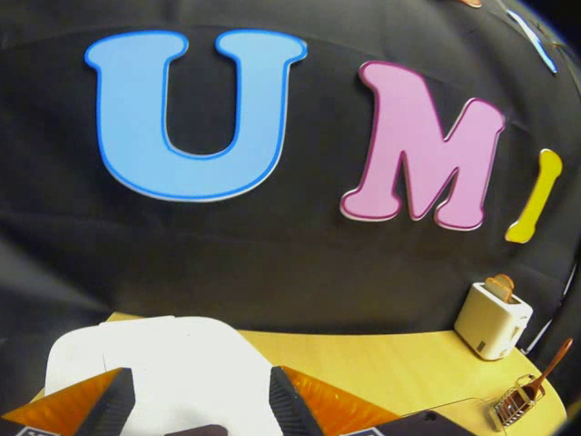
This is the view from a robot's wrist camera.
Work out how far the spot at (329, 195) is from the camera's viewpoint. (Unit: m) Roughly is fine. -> 0.48 m
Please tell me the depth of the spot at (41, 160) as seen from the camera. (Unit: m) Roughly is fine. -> 0.36 m
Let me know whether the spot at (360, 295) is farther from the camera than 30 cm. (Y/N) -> Y
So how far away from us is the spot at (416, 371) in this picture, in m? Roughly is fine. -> 0.54 m
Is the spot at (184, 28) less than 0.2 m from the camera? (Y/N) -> N
